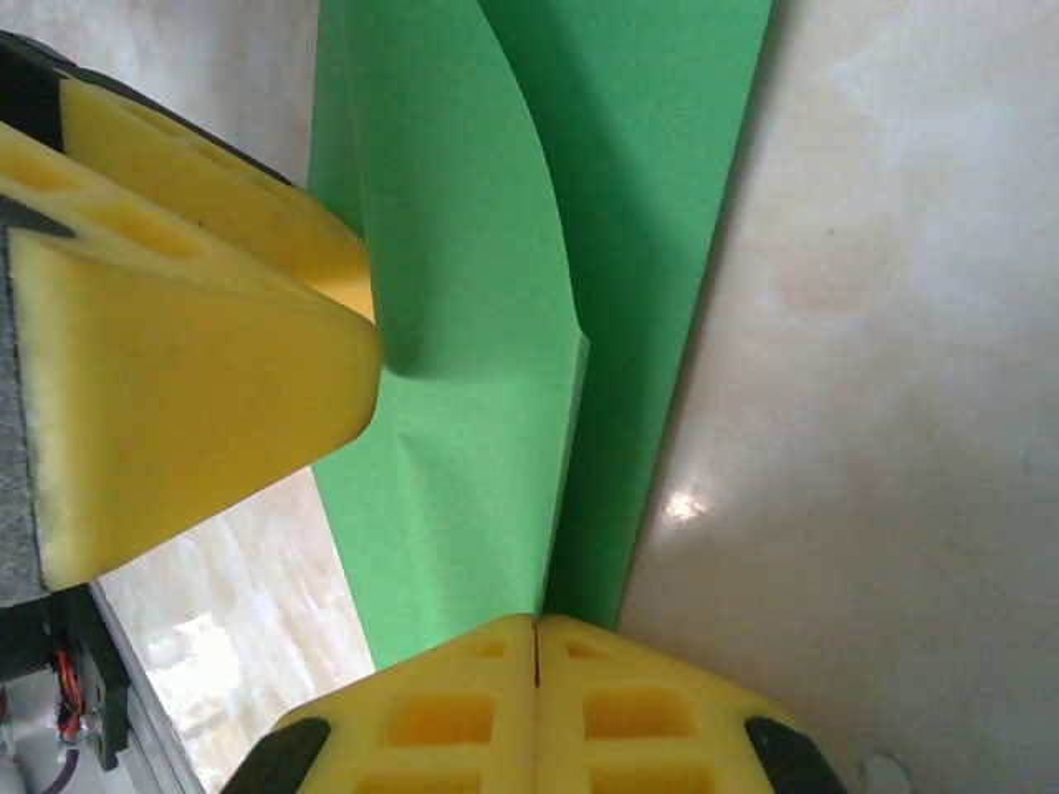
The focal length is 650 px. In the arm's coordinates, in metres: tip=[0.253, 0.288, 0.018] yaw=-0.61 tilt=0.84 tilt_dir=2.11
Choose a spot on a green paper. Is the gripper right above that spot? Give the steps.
Green paper: at (427, 161)
Where the gripper would land: (568, 632)
Gap right in the picture: about -0.019 m
Gap up in the picture: about 0.069 m
Picture right, in the arm's axes = (cos(yaw), sin(yaw)) = (cos(-0.61), sin(-0.61)) = (0.820, -0.573)
Picture up, in the arm's axes = (-sin(yaw), cos(yaw)) = (0.573, 0.820)
Move = gap right * picture right + gap up * picture up = -0.019 * (0.820, -0.573) + 0.069 * (0.573, 0.820) = (0.024, 0.067) m
New position = tip + move = (0.253, 0.288) + (0.024, 0.067) = (0.277, 0.355) m
Distance to move = sqrt(0.024^2 + 0.067^2) = 0.071 m
Lined up (within 0.02 m)? 0.071 >= 0.02, so no
